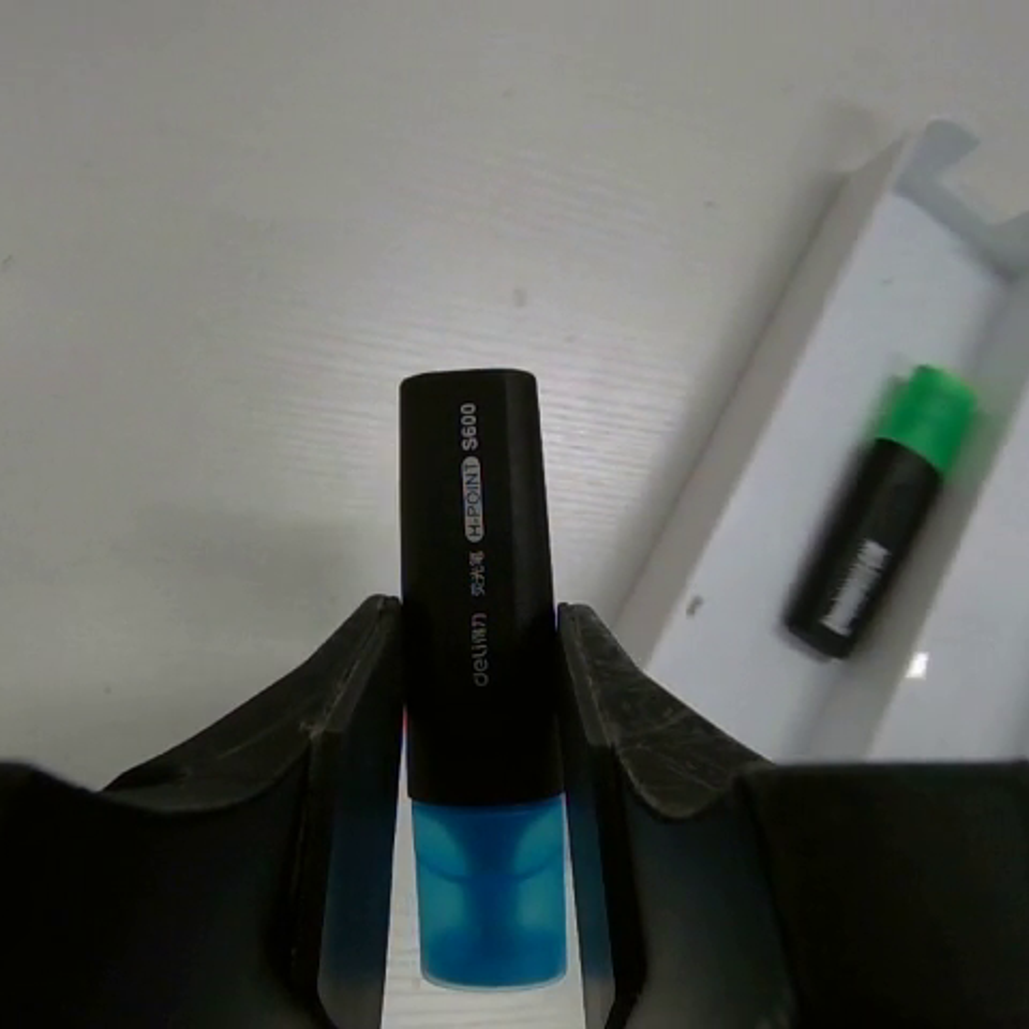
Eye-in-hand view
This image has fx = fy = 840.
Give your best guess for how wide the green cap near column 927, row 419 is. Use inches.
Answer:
Just about 1.0 in.
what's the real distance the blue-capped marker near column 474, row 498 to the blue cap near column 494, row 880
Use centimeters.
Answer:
I'd say 6.2 cm.
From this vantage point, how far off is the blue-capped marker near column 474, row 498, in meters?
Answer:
Its depth is about 0.137 m.
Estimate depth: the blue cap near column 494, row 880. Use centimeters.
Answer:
That's 13.6 cm.
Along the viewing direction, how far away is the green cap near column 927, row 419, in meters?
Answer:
Maybe 0.281 m.
